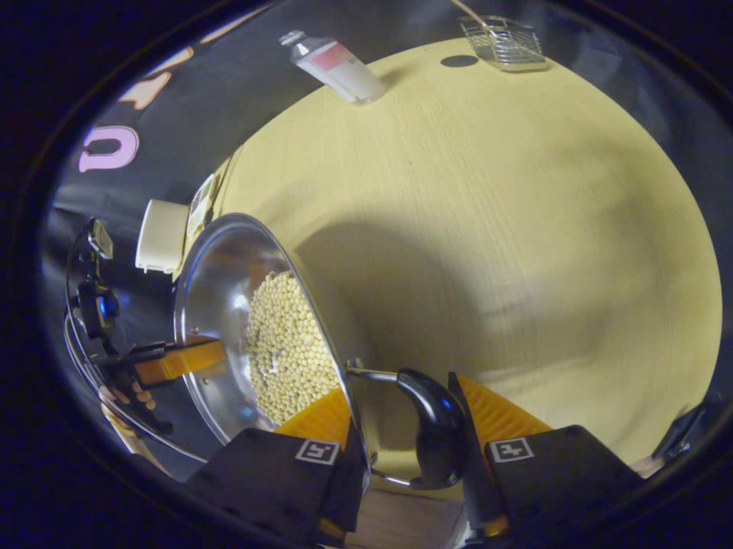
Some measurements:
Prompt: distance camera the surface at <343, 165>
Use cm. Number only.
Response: 27

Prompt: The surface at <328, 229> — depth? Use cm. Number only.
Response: 26

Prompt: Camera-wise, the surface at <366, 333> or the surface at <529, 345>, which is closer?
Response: surface at <529, 345>

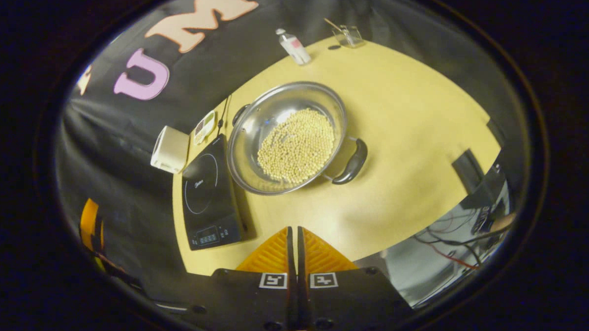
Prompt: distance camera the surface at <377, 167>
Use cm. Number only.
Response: 24

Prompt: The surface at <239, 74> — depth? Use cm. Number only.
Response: 56

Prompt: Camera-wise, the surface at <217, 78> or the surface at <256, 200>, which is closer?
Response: surface at <256, 200>

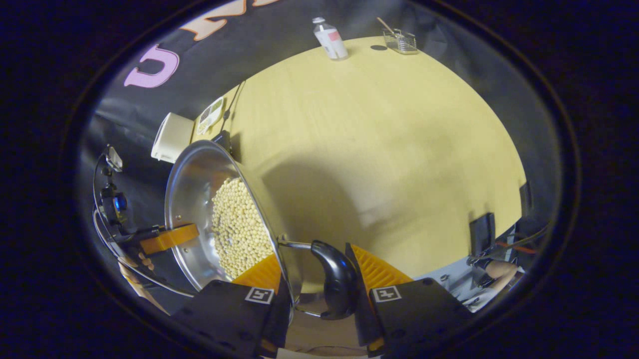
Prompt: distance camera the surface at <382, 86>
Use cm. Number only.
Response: 28

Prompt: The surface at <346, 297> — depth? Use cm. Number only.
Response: 8

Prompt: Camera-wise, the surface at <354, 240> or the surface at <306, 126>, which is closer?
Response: surface at <354, 240>

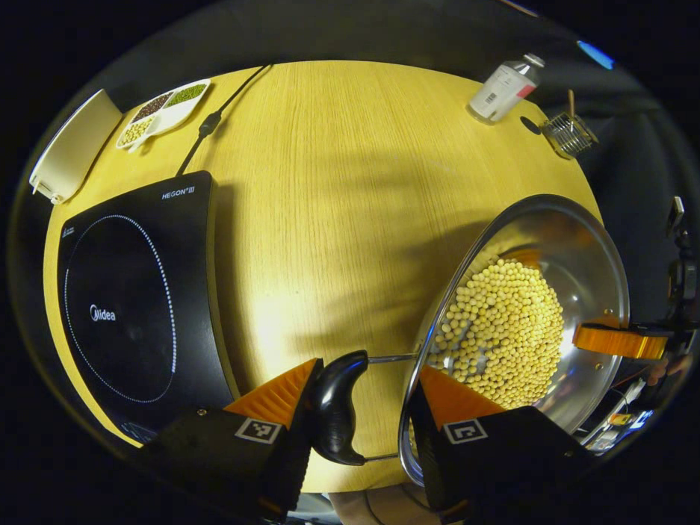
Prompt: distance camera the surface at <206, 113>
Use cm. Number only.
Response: 22

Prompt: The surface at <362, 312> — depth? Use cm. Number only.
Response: 20

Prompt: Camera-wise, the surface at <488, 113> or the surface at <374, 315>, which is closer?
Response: surface at <374, 315>

